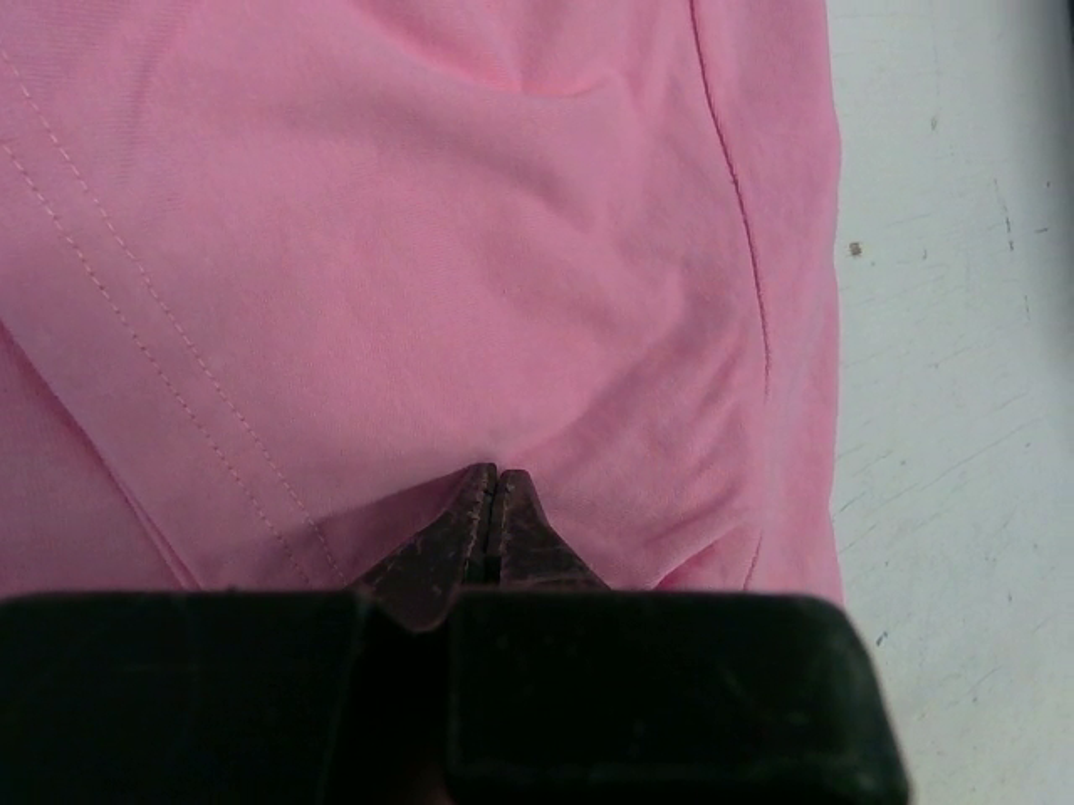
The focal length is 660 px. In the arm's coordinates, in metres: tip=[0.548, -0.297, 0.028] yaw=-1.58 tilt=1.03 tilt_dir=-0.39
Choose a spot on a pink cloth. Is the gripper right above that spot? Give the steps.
Pink cloth: pixel (338, 252)
Where the gripper would land: (485, 480)
Error right in the picture ≈ -0.035 m
Error up in the picture ≈ 0.050 m
Picture right, in the arm's axes = (cos(yaw), sin(yaw)) = (cos(-1.58), sin(-1.58)) = (-0.009, -1.000)
Picture up, in the arm's axes = (-sin(yaw), cos(yaw)) = (1.000, -0.009)
Move = error right × picture right + error up × picture up = -0.035 × (-0.009, -1.000) + 0.050 × (1.000, -0.009) = (0.050, 0.035) m
Goal = tip + move = (0.548, -0.297) + (0.050, 0.035) = (0.598, -0.262) m
Length of the move = √(0.050² + 0.035²) = 0.061 m
Lined up (within 0.02 m)? 0.061 ≥ 0.02, so no
